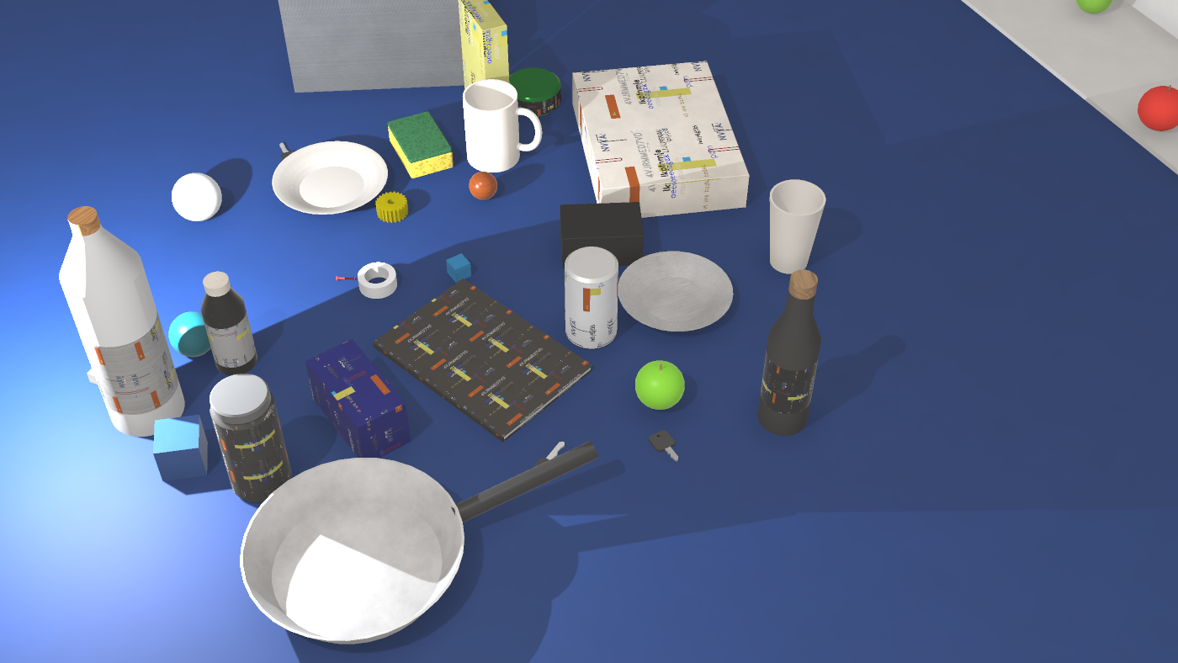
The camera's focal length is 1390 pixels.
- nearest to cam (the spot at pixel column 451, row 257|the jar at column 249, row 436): The jar at column 249, row 436
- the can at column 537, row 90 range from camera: 2.1 m
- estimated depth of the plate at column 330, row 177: 2.0 m
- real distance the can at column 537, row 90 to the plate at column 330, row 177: 0.3 m
